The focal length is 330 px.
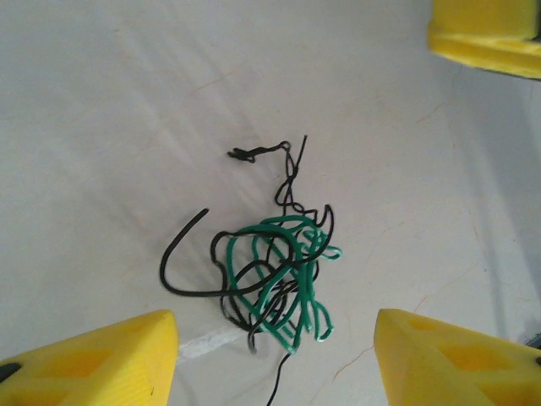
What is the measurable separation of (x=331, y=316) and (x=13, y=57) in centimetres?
21.2

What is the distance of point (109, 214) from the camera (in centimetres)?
15.6

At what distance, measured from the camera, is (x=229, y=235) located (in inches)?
7.14

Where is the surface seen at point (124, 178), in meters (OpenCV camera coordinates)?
(-0.070, -0.011, 0.159)

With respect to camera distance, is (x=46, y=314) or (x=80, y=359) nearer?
(x=80, y=359)

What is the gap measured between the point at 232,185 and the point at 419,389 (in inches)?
5.34

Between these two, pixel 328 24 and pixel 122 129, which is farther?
pixel 328 24

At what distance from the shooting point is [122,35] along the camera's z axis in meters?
0.160

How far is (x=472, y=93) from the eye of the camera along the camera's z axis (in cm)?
28.2

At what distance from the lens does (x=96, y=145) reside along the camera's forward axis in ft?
0.506

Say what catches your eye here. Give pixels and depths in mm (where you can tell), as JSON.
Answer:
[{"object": "white bench", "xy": [101, 127], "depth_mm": 155}, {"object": "cables", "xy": [275, 271]}]

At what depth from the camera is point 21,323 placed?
0.139 meters

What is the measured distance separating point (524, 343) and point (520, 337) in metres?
0.010

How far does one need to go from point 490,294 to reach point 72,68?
0.343 m

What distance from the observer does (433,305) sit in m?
0.253

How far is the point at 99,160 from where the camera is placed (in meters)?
0.155

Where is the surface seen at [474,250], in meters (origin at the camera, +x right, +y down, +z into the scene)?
(0.171, 0.041, 0.278)

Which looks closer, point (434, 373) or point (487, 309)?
point (434, 373)
